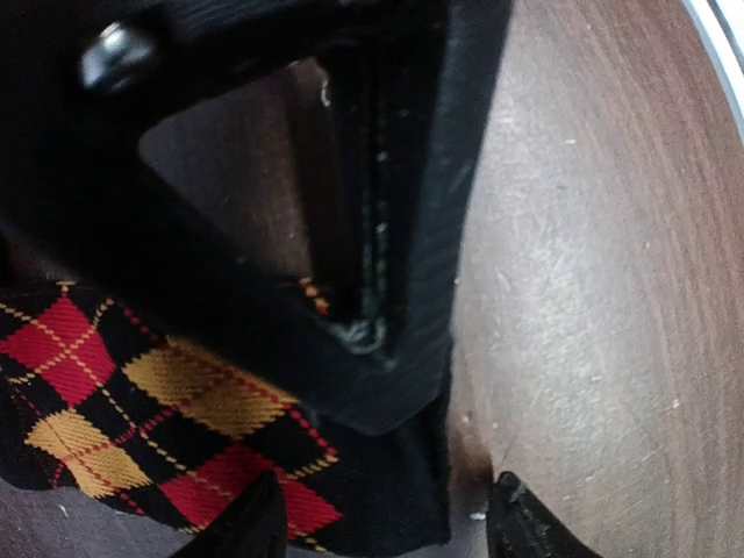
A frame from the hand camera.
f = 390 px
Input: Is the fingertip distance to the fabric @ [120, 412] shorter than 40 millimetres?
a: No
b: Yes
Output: a
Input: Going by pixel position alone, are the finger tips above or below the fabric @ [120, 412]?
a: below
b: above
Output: a
